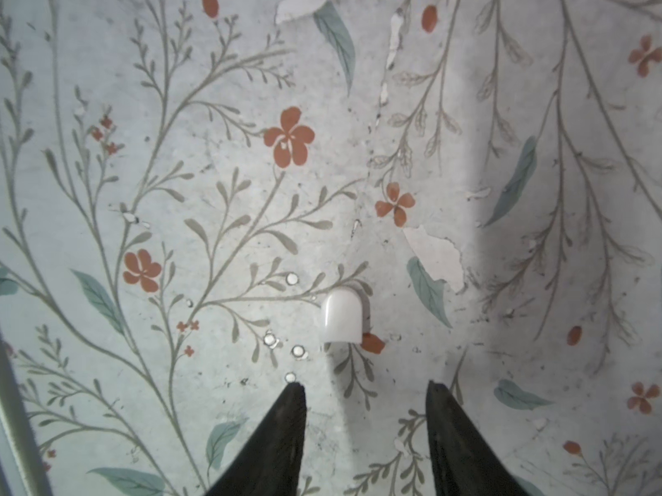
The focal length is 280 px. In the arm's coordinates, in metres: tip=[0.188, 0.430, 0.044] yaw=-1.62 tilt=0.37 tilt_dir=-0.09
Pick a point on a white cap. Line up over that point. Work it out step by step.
White cap: pixel (344, 318)
Where the gripper would land: (366, 366)
Gap right in the image ≈ -0.009 m
Gap up in the image ≈ 0.022 m
Image right, in the arm's axes = (cos(yaw), sin(yaw)) = (cos(-1.62), sin(-1.62)) = (-0.049, -0.999)
Image up, in the arm's axes = (-sin(yaw), cos(yaw)) = (0.999, -0.049)
Move = gap right × image right + gap up × image up = -0.009 × (-0.049, -0.999) + 0.022 × (0.999, -0.049) = (0.022, 0.008) m
New position = tip + move = (0.188, 0.430) + (0.022, 0.008) = (0.210, 0.438) m
Distance to move = √(0.022² + 0.008²) = 0.023 m
Already lined up (within 0.02 m)? 0.023 ≥ 0.02, so no
